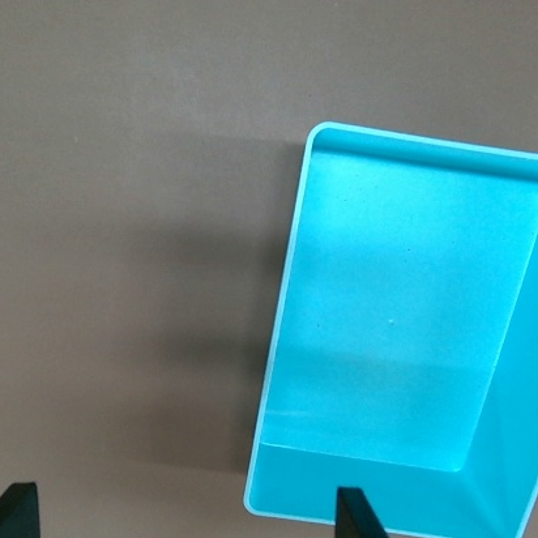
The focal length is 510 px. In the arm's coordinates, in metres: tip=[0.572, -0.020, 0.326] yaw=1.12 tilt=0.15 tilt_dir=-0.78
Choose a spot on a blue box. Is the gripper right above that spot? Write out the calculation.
Blue box: pixel (452, 273)
Spot straight below the gripper: (226, 291)
Error right in the picture ≈ 0.207 m
Error up in the picture ≈ 0.018 m
Picture right, in the arm's axes = (cos(yaw), sin(yaw)) = (cos(1.12), sin(1.12)) = (0.436, 0.900)
Picture up, in the arm's axes = (-sin(yaw), cos(yaw)) = (-0.900, 0.436)
Move = error right * picture right + error up * picture up = 0.207 * (0.436, 0.900) + 0.018 * (-0.900, 0.436) = (0.074, 0.194) m
Target = tip + move = (0.572, -0.020) + (0.074, 0.194) = (0.646, 0.174) m
Length of the move = sqrt(0.074^2 + 0.194^2) = 0.208 m
Lined up (within 0.02 m)? 0.208 >= 0.02, so no
